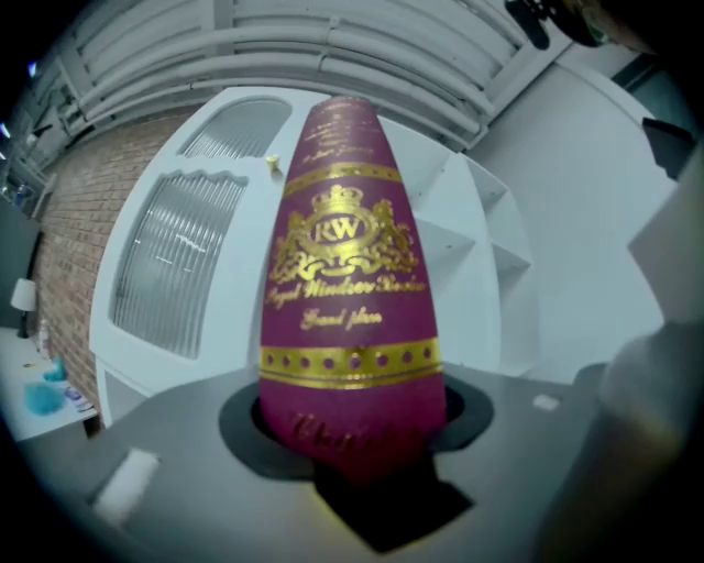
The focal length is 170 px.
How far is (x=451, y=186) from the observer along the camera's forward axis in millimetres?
421

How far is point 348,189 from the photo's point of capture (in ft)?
0.212

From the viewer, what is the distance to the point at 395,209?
6.5 centimetres

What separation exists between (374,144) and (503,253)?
0.463 metres

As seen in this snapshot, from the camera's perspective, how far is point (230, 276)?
0.536 feet

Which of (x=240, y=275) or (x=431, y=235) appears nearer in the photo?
(x=240, y=275)

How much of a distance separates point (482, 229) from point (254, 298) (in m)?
0.458

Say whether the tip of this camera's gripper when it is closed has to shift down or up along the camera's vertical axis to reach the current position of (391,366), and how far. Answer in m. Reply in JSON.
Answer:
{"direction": "up", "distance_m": 0.026}

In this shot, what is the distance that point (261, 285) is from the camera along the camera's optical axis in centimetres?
17.5

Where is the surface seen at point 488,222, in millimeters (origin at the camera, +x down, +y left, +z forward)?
(-211, -548, 547)

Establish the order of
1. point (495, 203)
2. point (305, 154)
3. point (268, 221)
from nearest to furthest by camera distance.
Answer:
1. point (305, 154)
2. point (268, 221)
3. point (495, 203)

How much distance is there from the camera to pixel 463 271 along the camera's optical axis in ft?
1.159

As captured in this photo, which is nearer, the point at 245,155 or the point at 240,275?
the point at 240,275

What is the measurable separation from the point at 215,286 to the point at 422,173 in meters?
0.639

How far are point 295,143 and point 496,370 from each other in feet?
1.835

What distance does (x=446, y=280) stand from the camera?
0.403 meters

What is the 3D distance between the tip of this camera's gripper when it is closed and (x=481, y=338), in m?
0.315

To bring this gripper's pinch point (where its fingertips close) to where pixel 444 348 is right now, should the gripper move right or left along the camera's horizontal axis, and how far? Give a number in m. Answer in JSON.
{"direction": "right", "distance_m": 0.220}

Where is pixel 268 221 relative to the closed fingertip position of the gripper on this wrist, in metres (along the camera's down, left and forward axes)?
(-0.120, 0.113, 0.080)

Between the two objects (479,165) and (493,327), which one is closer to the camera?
(493,327)

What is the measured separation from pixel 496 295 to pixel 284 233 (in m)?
0.395

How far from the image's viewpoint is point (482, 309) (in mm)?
292

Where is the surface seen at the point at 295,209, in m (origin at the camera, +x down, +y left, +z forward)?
(-0.028, 0.025, 0.066)

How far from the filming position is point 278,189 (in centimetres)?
20.2

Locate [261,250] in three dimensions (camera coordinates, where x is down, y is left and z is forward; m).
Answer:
(-0.029, 0.108, 0.179)

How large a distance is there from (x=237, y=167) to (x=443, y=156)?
560 millimetres

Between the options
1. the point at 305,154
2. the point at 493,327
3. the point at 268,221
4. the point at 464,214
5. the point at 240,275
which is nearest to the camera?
the point at 305,154
